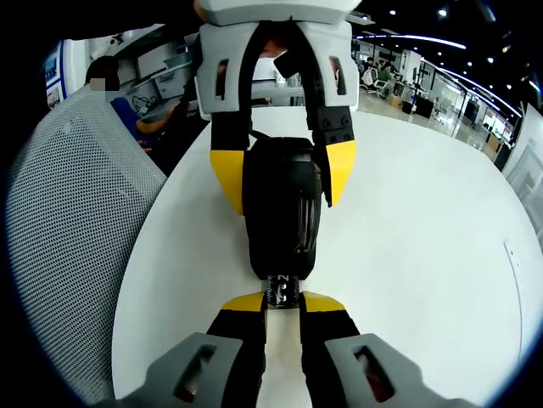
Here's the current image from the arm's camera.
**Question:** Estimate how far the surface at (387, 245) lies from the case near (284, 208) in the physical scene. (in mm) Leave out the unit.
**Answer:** 118

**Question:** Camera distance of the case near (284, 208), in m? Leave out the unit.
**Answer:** 0.101

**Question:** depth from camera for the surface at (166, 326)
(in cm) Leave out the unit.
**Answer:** 10.2

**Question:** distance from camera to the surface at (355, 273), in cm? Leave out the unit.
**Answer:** 13.4

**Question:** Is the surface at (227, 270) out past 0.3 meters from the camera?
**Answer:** No.

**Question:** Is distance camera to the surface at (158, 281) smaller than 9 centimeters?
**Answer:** No.

